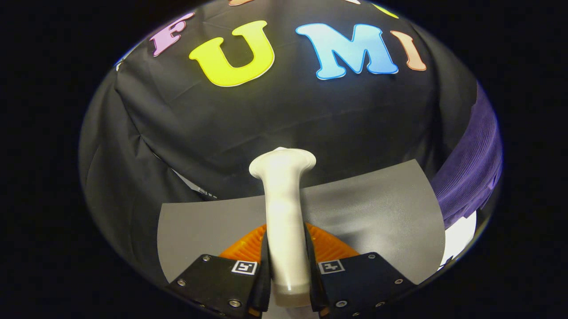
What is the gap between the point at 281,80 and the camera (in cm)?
43.5

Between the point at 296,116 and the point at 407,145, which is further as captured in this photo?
the point at 407,145

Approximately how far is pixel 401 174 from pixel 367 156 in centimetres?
64.8

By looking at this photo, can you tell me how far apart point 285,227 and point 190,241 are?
17.8 centimetres

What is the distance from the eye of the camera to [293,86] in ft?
1.50

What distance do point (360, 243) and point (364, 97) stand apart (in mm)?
607

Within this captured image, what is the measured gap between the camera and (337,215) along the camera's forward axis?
0.459 feet

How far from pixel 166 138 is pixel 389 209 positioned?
2.487 feet

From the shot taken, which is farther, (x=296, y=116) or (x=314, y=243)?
(x=296, y=116)

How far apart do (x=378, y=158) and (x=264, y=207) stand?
2.607ft

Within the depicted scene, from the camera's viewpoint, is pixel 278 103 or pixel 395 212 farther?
pixel 278 103

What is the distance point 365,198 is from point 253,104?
0.51 meters

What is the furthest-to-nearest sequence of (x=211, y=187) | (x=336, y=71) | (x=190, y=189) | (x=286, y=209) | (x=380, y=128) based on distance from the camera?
1. (x=211, y=187)
2. (x=190, y=189)
3. (x=380, y=128)
4. (x=336, y=71)
5. (x=286, y=209)

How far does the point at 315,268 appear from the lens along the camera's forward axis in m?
0.06

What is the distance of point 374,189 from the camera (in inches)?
5.57

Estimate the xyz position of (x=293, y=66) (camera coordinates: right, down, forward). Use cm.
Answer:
(2.1, -39.8, 39.5)

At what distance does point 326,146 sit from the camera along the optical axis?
0.65 meters

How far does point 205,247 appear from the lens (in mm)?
149

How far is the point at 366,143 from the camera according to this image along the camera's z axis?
0.65 meters

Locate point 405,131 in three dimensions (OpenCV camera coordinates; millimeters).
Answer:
(643, -210, 582)

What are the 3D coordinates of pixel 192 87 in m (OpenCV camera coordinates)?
(-0.346, -0.325, 0.368)

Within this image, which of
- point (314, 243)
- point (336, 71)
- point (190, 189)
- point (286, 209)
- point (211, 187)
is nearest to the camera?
point (314, 243)

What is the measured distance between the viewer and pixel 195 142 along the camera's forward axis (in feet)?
1.73
